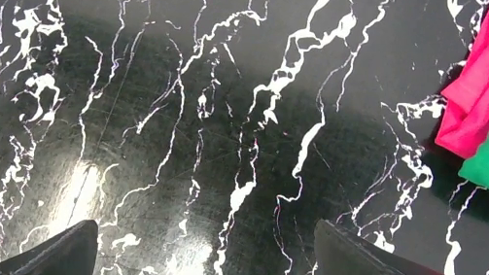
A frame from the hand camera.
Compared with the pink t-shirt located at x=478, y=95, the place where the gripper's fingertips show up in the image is lower.
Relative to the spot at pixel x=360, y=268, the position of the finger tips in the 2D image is higher.
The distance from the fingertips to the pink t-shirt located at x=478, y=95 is 26 cm.
